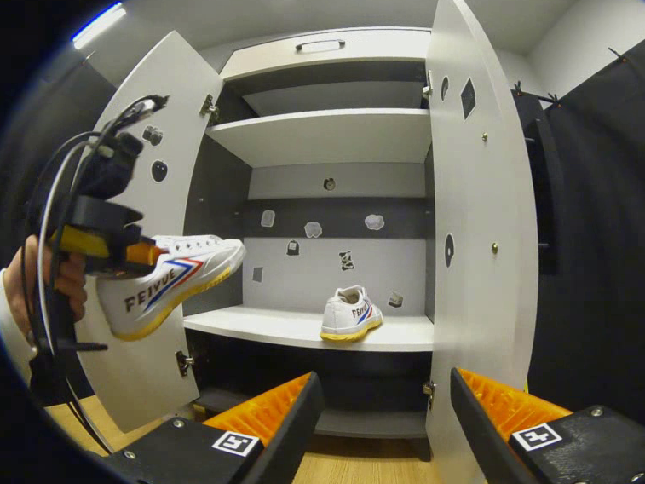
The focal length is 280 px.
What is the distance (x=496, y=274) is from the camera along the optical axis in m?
0.16

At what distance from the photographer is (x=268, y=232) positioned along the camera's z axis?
2.509 ft

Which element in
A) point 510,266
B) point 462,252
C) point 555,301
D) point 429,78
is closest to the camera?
point 510,266

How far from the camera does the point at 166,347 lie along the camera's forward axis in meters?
0.44

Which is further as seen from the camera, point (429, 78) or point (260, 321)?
point (260, 321)

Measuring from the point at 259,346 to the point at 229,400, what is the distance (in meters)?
0.26

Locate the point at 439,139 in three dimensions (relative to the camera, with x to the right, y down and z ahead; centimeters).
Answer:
(16.9, -17.9, 35.7)

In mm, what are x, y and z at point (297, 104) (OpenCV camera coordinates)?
(-89, -432, 674)

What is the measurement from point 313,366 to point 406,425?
35.8 centimetres

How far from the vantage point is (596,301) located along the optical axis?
51.2cm

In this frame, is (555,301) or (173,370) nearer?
(173,370)

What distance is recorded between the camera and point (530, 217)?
0.13 metres

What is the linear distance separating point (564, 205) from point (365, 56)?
91.0cm

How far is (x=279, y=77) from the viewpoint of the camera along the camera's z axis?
21.34 inches

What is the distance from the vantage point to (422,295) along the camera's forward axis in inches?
25.39

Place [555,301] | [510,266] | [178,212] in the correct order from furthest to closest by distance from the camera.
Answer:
[555,301] > [178,212] > [510,266]

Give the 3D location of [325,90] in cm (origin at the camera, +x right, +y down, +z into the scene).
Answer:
(-1.3, -43.7, 60.1)

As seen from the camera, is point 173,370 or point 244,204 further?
point 244,204

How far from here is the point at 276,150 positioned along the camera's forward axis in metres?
0.66

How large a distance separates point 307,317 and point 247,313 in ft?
0.50

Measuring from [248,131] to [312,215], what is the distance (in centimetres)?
30.7

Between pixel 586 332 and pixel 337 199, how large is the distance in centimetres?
95.5

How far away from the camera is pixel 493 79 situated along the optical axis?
14.5cm
